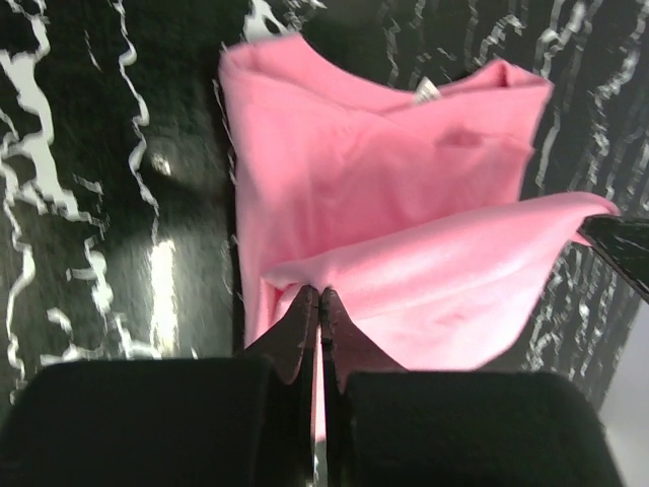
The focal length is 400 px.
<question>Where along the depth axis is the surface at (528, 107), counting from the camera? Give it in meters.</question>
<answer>It's about 0.281 meters away.</answer>
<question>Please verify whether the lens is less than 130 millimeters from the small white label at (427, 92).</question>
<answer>no</answer>
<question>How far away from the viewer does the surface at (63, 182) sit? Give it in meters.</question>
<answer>About 0.161 meters from the camera.</answer>
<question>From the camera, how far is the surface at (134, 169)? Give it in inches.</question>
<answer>That's 6.9 inches.</answer>
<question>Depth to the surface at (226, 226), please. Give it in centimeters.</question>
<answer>Estimated at 20.5 centimeters.</answer>
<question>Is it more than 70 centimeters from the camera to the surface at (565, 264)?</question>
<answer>no</answer>
